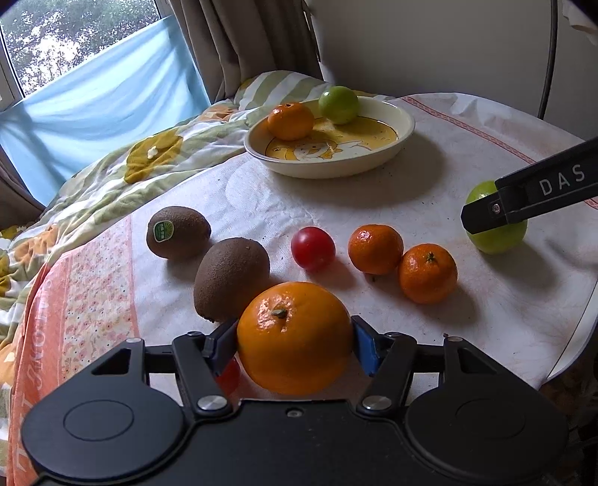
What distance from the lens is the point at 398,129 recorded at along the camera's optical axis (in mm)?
292

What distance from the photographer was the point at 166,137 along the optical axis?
84.0 centimetres

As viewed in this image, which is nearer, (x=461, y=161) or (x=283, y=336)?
(x=283, y=336)

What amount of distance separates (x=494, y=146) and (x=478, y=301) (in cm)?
24.5

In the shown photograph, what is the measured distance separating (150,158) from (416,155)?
0.875 meters

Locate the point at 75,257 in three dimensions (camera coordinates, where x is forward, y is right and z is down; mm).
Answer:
(296, -300, -3)

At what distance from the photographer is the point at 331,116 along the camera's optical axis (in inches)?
12.83

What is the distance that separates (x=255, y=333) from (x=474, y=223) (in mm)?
131

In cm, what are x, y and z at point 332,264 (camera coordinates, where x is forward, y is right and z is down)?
(20.4, 2.7, 0.3)

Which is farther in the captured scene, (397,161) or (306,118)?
(306,118)

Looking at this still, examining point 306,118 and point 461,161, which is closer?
point 461,161

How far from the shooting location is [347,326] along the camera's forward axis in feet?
0.411

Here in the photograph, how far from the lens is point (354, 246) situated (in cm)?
17.8

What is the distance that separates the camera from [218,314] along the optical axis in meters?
0.170

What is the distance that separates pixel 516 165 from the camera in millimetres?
238

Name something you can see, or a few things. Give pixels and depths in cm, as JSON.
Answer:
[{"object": "red tomato", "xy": [313, 248], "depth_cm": 19.0}, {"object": "large orange", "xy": [292, 329], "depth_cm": 11.6}]

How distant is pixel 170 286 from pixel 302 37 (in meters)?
1.448

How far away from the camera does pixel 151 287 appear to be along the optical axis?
228 millimetres
